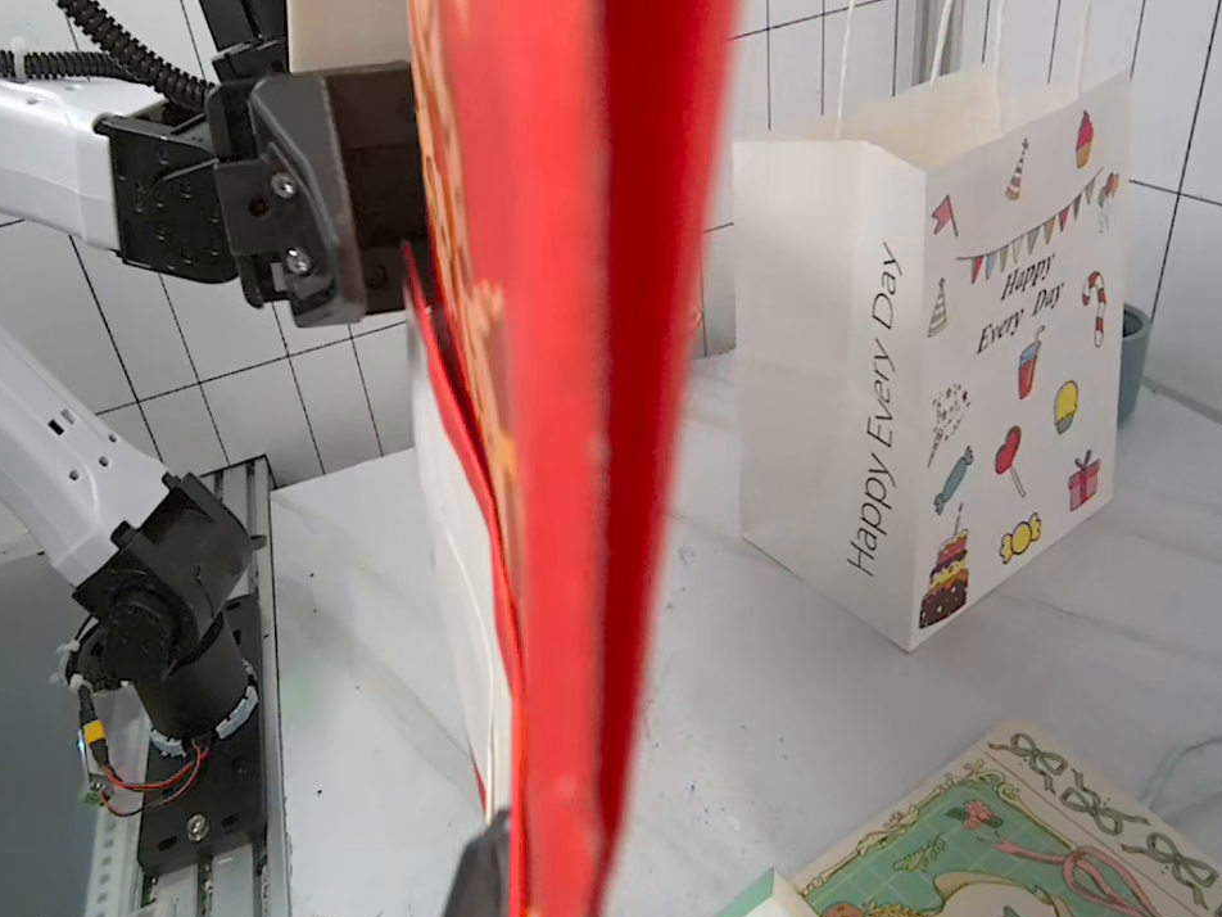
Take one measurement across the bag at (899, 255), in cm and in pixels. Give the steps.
Real size ≈ 23.3 cm
Endpoints: (737, 258), (1126, 251)
Size in pixels = √((1126 - 737)² + (258 - 251)²) = 389 px
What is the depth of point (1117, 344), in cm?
53.9
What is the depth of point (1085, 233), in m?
0.488
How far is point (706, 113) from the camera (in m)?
0.054
